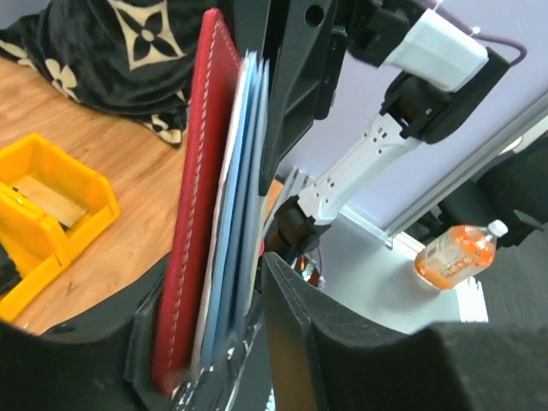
<question>To pick up the bottle near (458,254), how wide is it across in cm? Format: JSON</question>
<answer>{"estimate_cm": 11}</answer>
<question>real length of the bottle near (458,254) in cm? Format: JSON</question>
<answer>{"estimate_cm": 21}</answer>
<question>distance from camera to the bottle near (458,254) in cm? Format: JSON</question>
<answer>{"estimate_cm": 80}</answer>
